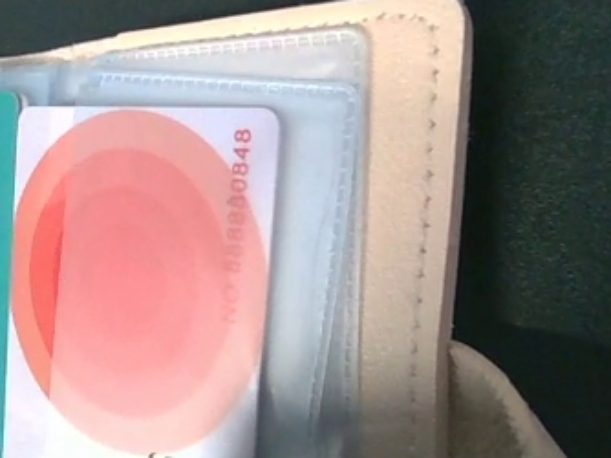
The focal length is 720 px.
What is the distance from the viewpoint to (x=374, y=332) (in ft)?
0.293

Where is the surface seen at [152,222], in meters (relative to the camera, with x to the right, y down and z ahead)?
(-0.023, -0.001, 0.107)

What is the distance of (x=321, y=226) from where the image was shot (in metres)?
0.093

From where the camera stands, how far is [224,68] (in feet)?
0.335

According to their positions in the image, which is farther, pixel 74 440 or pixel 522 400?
pixel 74 440

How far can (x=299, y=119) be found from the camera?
0.311 ft

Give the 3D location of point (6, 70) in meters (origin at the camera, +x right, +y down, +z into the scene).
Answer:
(-0.056, -0.030, 0.129)

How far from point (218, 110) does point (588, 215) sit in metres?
0.049

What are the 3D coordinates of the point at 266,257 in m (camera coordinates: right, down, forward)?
(-0.005, 0.004, 0.096)

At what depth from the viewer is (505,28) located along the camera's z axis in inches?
3.49

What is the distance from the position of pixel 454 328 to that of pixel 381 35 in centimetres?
3.7

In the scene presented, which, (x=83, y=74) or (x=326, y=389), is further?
(x=83, y=74)

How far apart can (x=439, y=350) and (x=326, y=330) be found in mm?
15

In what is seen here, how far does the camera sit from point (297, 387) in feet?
0.310

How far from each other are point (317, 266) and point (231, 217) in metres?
0.015

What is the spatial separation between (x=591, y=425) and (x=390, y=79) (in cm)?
4.6

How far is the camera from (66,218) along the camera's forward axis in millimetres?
117

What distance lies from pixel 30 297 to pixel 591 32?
0.312ft

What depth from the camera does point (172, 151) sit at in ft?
0.344

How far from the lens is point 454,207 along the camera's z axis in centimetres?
8.6

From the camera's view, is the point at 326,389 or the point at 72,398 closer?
the point at 326,389
